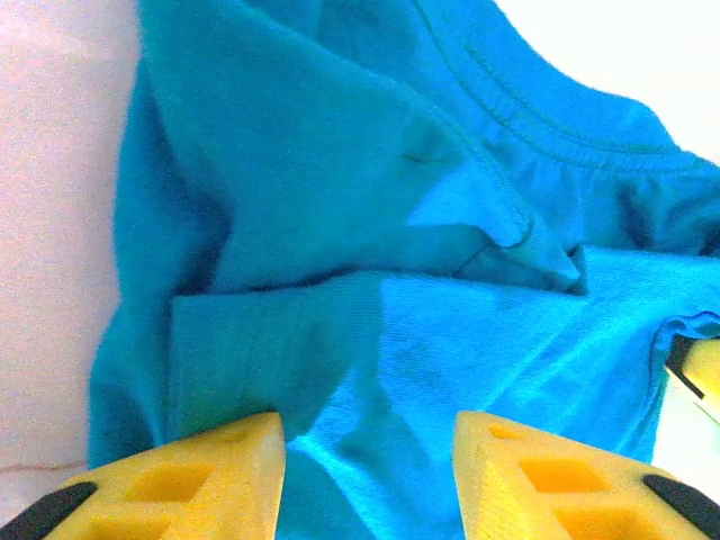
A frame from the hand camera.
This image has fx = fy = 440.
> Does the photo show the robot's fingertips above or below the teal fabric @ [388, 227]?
Below.
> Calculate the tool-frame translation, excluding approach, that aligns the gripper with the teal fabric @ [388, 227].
Right: 4 millimeters and up: 39 millimeters.
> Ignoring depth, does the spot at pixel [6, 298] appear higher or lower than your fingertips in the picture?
Higher.
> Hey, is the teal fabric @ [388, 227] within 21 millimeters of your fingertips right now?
Nope.
